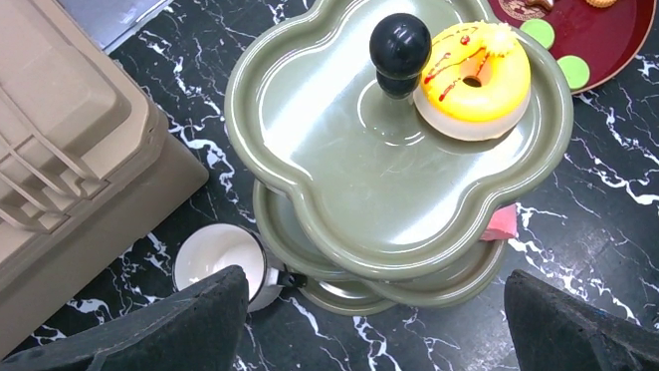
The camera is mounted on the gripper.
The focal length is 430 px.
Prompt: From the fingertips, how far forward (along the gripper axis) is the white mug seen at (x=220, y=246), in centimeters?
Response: 15.5 cm ahead.

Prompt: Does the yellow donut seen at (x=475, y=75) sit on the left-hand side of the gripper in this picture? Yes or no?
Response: No.

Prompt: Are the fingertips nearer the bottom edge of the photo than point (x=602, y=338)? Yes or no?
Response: No.

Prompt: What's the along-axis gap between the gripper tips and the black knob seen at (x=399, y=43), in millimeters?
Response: Approx. 100 mm.

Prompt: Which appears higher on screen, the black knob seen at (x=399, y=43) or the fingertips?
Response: The black knob seen at (x=399, y=43) is higher in the photo.

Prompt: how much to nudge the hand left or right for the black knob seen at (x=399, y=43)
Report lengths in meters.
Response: Just about 0.010 m to the right.

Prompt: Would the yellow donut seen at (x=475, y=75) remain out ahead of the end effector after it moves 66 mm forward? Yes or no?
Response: Yes.

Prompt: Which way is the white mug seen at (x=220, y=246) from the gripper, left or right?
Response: Confirmed: left.

